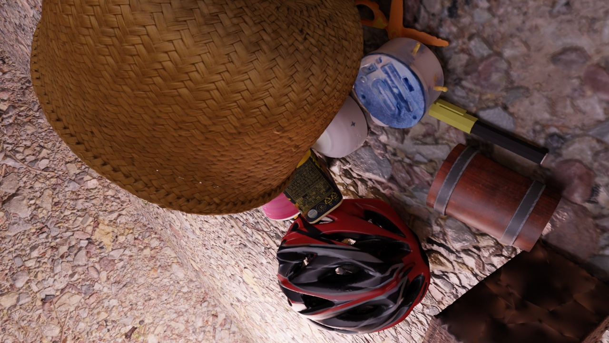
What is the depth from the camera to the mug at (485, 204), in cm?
48.1
